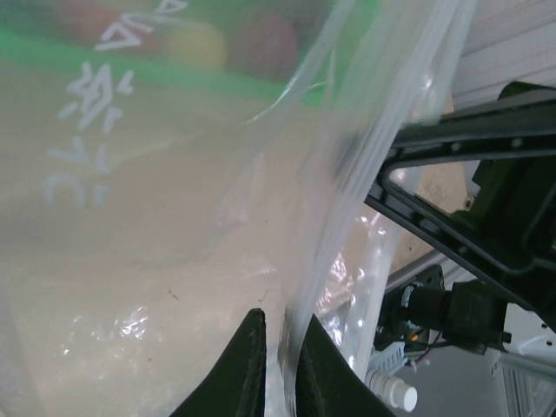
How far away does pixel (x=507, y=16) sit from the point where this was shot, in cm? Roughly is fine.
60 cm.
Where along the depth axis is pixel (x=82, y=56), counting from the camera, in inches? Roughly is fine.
11 in.
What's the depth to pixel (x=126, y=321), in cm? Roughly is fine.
30 cm.
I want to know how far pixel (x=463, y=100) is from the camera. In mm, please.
693 mm.
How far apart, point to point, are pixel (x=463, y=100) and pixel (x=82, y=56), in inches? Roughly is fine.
27 in.
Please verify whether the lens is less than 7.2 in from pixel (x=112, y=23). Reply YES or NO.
NO.
